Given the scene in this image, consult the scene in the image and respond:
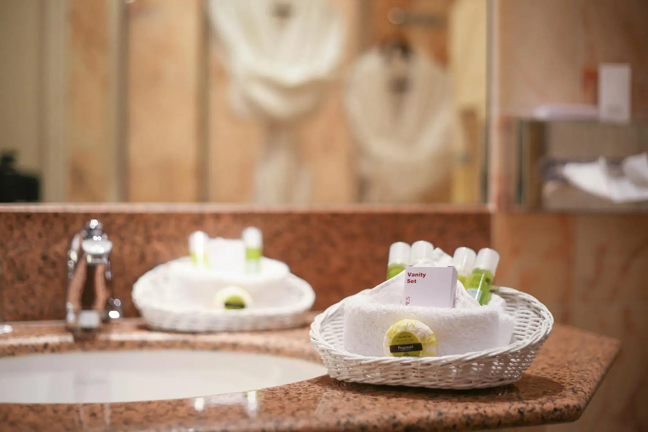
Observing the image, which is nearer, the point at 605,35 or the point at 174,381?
the point at 174,381

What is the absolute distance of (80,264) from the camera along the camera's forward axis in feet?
3.66

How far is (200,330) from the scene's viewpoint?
110 centimetres

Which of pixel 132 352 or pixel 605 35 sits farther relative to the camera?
pixel 605 35

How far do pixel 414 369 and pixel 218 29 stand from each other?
839 mm

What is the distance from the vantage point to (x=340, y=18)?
1.31 meters

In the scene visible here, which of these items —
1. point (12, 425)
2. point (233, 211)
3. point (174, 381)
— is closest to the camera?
point (12, 425)

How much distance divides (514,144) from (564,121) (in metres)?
0.11

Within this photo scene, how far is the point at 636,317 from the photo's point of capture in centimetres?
142

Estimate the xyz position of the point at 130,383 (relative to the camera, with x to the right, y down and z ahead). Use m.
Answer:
(-0.31, 0.27, 1.04)

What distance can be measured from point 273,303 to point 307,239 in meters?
0.18

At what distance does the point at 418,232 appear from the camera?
4.38 ft

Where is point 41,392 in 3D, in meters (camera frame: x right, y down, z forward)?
(-0.44, 0.27, 1.00)

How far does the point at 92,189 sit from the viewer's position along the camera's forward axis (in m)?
1.22

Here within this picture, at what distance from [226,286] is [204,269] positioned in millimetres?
64

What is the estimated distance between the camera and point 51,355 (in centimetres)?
104

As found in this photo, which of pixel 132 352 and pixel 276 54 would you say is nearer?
pixel 132 352

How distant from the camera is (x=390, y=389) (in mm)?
731

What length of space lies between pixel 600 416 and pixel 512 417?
87 cm

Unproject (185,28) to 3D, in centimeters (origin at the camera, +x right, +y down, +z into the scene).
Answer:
(-27, -36, 126)

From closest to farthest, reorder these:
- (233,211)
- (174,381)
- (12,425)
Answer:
(12,425)
(174,381)
(233,211)

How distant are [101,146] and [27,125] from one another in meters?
0.14

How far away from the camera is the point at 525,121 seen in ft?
4.43
